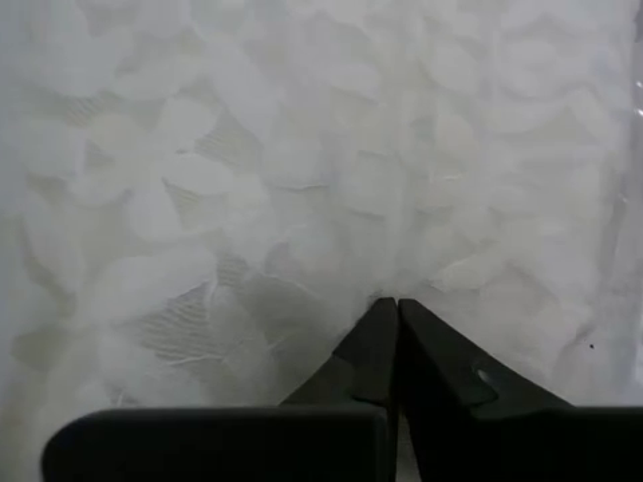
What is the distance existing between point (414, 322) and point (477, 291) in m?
0.054

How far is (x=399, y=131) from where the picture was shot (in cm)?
13.7

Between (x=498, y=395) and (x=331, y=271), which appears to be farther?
(x=331, y=271)

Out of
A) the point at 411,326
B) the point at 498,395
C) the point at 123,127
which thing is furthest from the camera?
the point at 123,127

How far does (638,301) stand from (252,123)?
0.489 ft

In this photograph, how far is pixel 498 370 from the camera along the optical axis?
0.066m

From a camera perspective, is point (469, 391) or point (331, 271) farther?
point (331, 271)

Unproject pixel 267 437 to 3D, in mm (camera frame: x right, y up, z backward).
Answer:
(-4, -16, -35)

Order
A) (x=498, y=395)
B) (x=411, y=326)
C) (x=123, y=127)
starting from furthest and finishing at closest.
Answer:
(x=123, y=127)
(x=411, y=326)
(x=498, y=395)

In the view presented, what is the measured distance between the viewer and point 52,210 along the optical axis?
0.112 m

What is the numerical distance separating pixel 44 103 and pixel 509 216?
0.138 metres

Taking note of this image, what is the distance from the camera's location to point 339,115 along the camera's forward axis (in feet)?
0.438

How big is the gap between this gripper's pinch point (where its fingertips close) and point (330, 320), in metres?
0.020

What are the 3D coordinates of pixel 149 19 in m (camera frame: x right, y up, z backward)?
(-0.048, 0.062, -0.125)

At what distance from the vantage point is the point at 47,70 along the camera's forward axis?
11.7 centimetres

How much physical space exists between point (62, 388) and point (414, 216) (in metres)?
0.103

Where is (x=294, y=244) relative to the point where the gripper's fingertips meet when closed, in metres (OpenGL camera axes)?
(-0.026, 0.019, -0.014)

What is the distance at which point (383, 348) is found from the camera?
0.076 metres

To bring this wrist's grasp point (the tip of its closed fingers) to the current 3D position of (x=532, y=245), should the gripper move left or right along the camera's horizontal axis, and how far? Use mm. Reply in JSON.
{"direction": "right", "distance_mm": 52}

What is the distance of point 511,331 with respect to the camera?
13.2 cm

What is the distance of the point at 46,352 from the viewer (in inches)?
4.14

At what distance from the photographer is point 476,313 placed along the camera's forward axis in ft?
0.431

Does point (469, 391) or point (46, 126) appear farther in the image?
point (46, 126)

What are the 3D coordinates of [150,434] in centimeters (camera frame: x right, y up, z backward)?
(-1.4, -1.6, -3.6)

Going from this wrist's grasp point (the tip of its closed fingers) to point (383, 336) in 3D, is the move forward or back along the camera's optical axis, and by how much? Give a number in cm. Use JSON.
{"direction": "back", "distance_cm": 2.7}

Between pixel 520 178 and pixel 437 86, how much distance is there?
0.138 ft

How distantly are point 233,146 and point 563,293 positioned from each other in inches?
4.53
